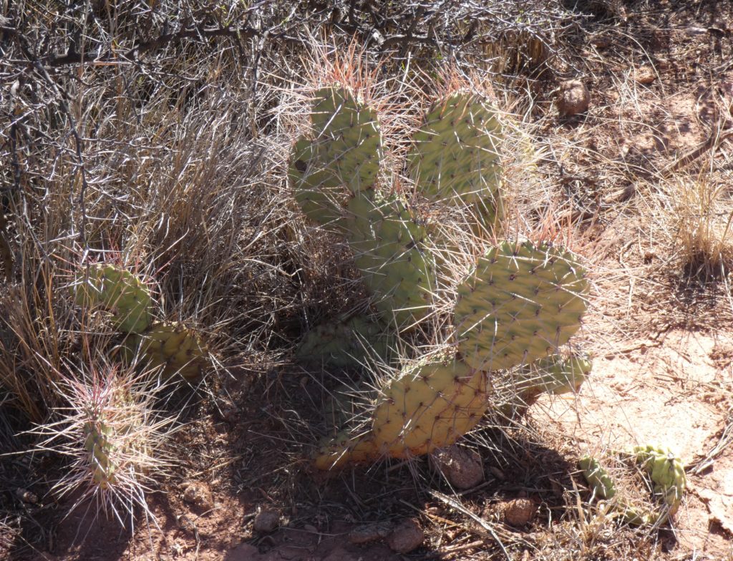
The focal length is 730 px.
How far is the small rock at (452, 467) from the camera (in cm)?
235.0
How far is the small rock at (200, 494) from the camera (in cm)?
226.6
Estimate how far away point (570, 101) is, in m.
4.09
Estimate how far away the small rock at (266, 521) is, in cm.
220.5
